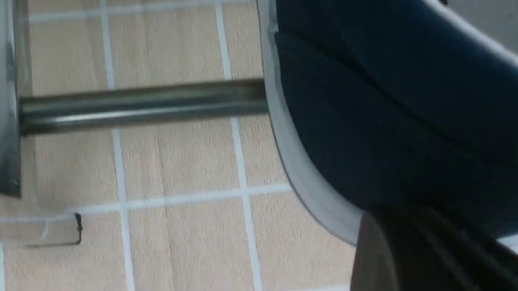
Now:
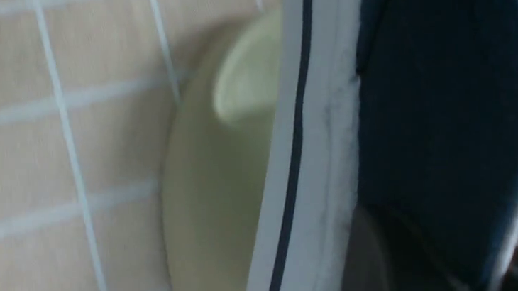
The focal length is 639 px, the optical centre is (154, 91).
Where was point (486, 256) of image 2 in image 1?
on the gripper
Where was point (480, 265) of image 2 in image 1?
on the gripper
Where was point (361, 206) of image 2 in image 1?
on the gripper
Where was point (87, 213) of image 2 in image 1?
out of view
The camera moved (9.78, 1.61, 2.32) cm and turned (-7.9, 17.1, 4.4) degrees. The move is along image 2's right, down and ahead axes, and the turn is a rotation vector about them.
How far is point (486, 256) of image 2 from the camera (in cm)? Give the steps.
Same point in image 1: it moves with the camera, so can't triangulate
Depth: about 9.7 cm
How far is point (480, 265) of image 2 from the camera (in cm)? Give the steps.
Same point in image 1: it moves with the camera, so can't triangulate
Depth: about 9.4 cm
